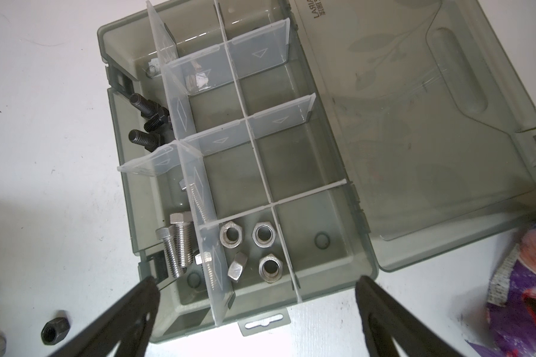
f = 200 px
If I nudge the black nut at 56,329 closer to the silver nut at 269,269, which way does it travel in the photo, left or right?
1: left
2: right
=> 2
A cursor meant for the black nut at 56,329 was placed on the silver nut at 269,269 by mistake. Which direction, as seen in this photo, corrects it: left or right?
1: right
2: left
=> 2
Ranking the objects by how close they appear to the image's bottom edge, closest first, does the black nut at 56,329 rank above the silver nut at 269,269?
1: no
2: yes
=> 2
